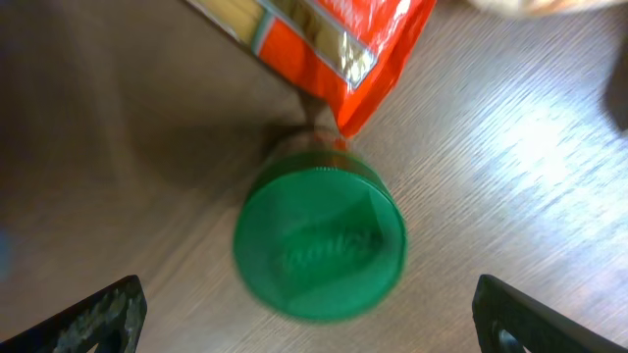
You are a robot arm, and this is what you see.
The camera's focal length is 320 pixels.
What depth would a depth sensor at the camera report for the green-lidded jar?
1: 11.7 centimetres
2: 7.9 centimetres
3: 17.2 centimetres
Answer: 1
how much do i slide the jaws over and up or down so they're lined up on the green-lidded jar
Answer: 0.3 centimetres to the right, 0.1 centimetres up
